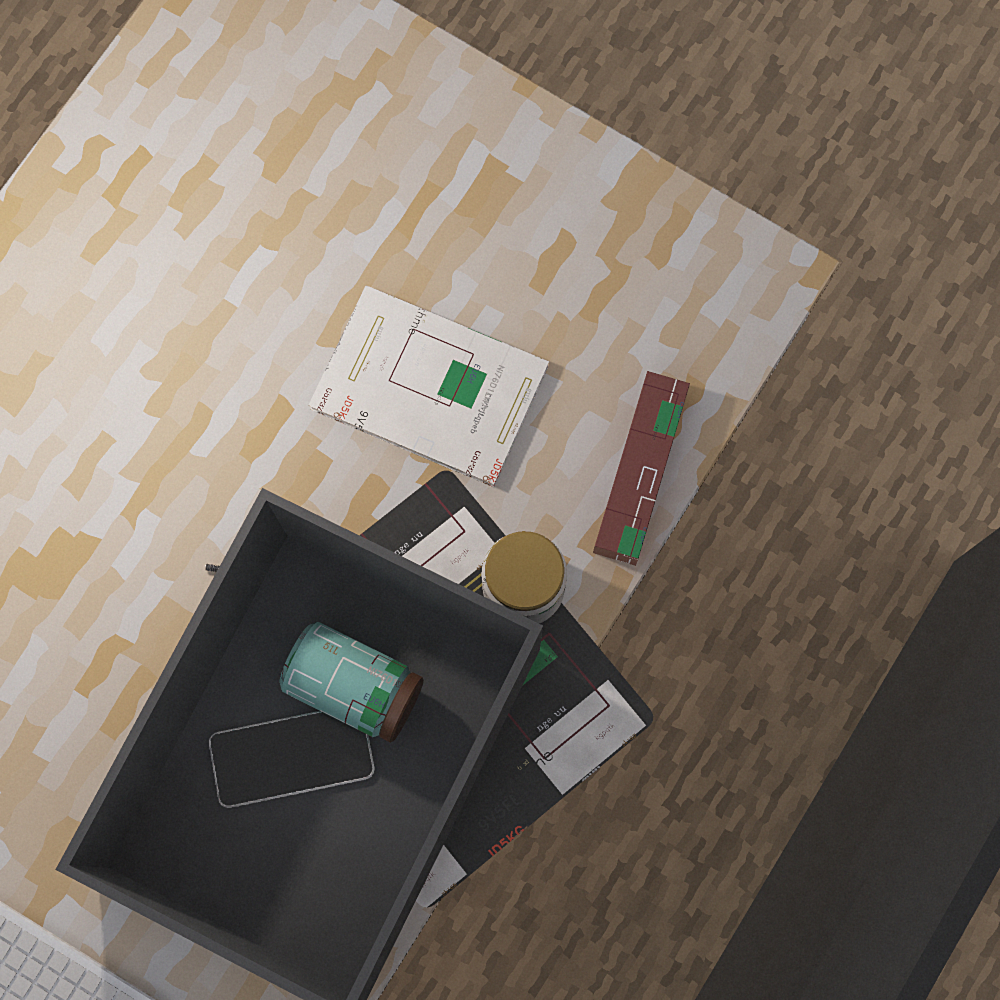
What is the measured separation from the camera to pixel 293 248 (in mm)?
1898

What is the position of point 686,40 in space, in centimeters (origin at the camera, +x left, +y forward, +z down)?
(-30.1, 280.1, -74.2)

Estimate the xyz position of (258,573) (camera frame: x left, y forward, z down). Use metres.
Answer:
(0.247, 1.775, 0.075)

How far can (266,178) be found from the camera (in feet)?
6.29

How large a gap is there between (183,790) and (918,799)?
2.463ft

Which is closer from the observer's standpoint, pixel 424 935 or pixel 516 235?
pixel 516 235

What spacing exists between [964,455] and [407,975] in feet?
3.73

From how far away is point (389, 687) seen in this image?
1705 millimetres

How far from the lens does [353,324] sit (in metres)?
1.86

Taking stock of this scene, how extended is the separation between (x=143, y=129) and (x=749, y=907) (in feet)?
4.51

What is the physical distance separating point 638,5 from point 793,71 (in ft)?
0.90

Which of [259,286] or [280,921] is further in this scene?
[259,286]

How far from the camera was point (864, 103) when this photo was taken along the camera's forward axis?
2775mm

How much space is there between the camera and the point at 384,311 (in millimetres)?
1865

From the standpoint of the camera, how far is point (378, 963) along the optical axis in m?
1.61

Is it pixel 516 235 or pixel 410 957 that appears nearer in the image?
pixel 516 235

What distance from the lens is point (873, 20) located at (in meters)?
2.81
